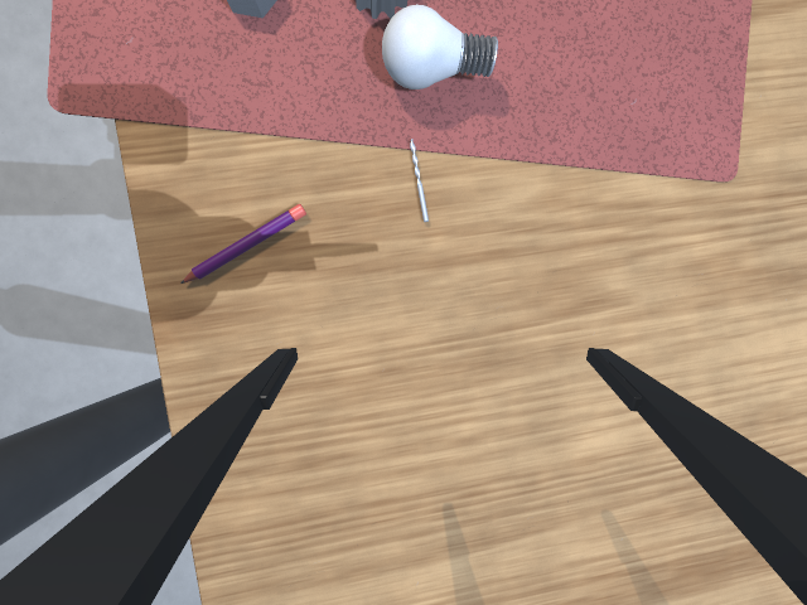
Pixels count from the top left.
Q1. How far does the hand need to go straight ahead to be even with the bulb seen at (433, 49), in inches?
A1. about 7.0 inches

Q2. if the hand moves 3 inches straight ahead, does it still fall short of the pen seen at (245, 243)
A2. yes

Q3. How far is the drill bit seen at (419, 183) displaced sideways from the gripper fingers, in inches?
A3. left: 0.2 inches

Q4. Advance the TCP 5 inches along its approach direction: would it remain short of the drill bit seen at (419, 183)?
A4. yes

